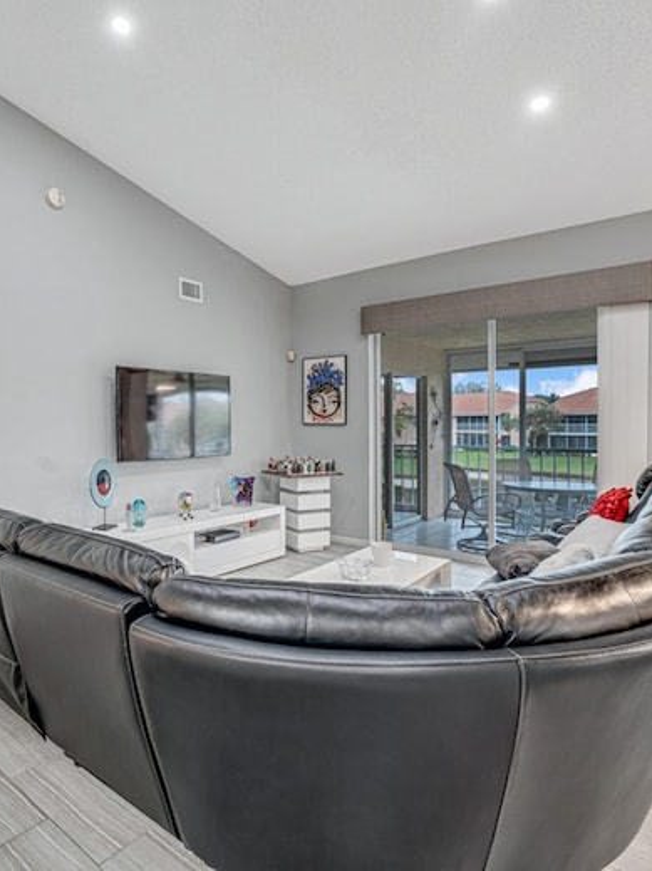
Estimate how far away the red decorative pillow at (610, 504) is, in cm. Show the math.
Edges: (589, 509), (630, 509)
Physical span ≈ 23.2 cm
Apparent span = 630 - 589 = 41 px
Focal length ≈ 500 px
Depth = focal length * physical span / apparent span = 500 * 23.2 / 41 = 282.9 cm
